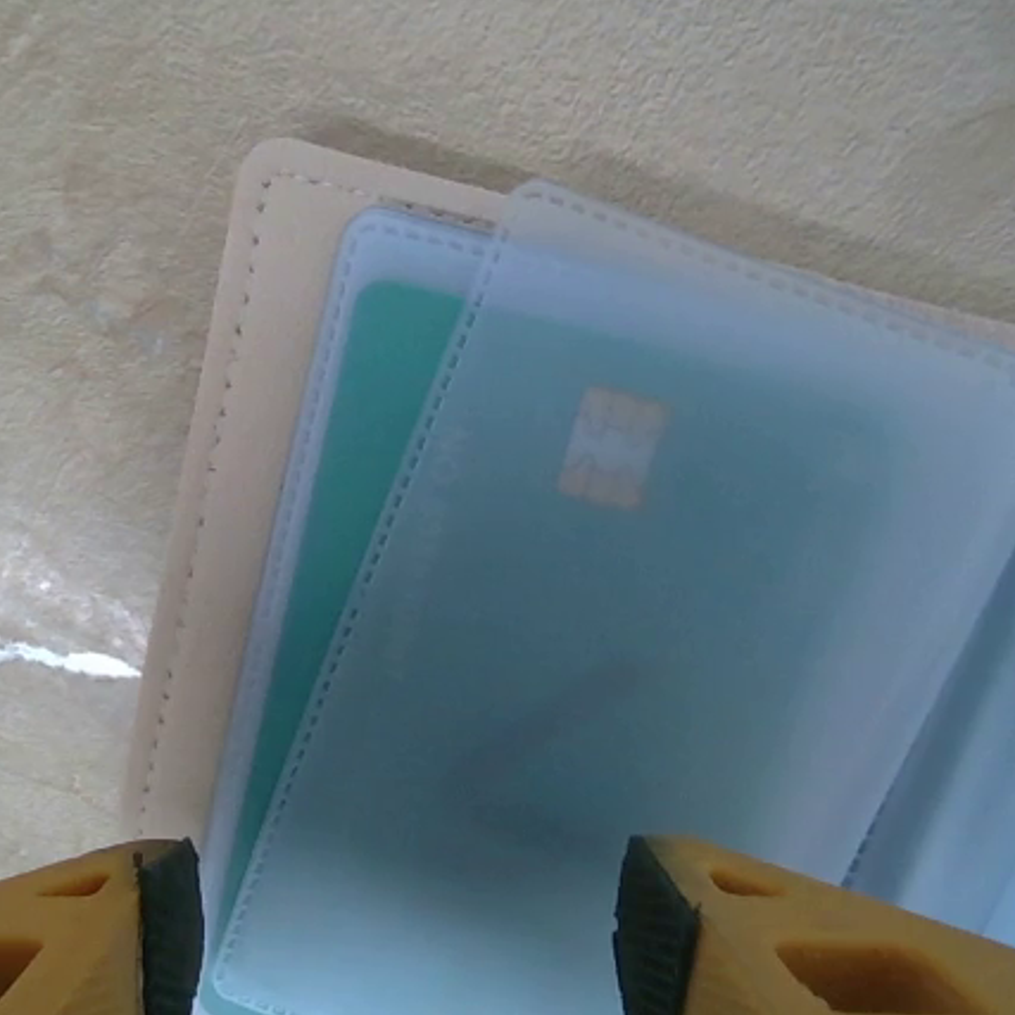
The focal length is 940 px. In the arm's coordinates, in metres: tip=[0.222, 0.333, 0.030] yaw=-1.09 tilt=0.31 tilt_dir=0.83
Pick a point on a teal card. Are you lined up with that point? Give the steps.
Teal card: at (350, 574)
Where the gripper would land: (419, 838)
Error right in the image: about -0.008 m
Error up in the image: about 0.029 m
Image right, in the arm's axes = (cos(yaw), sin(yaw)) = (cos(-1.09), sin(-1.09)) = (0.462, -0.887)
Image up, in the arm's axes = (-sin(yaw), cos(yaw)) = (0.887, 0.462)
Move = error right * image right + error up * image up = -0.008 * (0.462, -0.887) + 0.029 * (0.887, 0.462) = (0.022, 0.020) m
Goal = tip + move = (0.222, 0.333) + (0.022, 0.020) = (0.244, 0.353) m
Distance to move = sqrt(0.022^2 + 0.020^2) = 0.030 m
Lined up (within 0.02 m)? 0.030 >= 0.02, so no
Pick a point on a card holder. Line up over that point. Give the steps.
Card holder: at (227, 526)
Where the gripper would land: (419, 838)
Error right in the image: about -0.024 m
Error up in the image: about 0.033 m
Image right, in the arm's axes = (cos(yaw), sin(yaw)) = (cos(-1.09), sin(-1.09)) = (0.462, -0.887)
Image up, in the arm's axes = (-sin(yaw), cos(yaw)) = (0.887, 0.462)
Move = error right * image right + error up * image up = -0.024 * (0.462, -0.887) + 0.033 * (0.887, 0.462) = (0.018, 0.037) m
Goal = tip + move = (0.222, 0.333) + (0.018, 0.037) = (0.240, 0.370) m
Distance to move = sqrt(0.018^2 + 0.037^2) = 0.041 m
Lined up already (within 0.02 m)? 0.041 >= 0.02, so no
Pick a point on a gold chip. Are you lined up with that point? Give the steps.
Gold chip: at (619, 443)
Where the gripper would land: (419, 838)
Error right in the image: about 0.019 m
Error up in the image: about 0.043 m
Image right, in the arm's axes = (cos(yaw), sin(yaw)) = (cos(-1.09), sin(-1.09)) = (0.462, -0.887)
Image up, in the arm's axes = (-sin(yaw), cos(yaw)) = (0.887, 0.462)
Move = error right * image right + error up * image up = 0.019 * (0.462, -0.887) + 0.043 * (0.887, 0.462) = (0.047, 0.003) m
Goal = tip + move = (0.222, 0.333) + (0.047, 0.003) = (0.269, 0.336) m
Distance to move = sqrt(0.047^2 + 0.003^2) = 0.047 m
Lined up (within 0.02 m)? 0.047 >= 0.02, so no
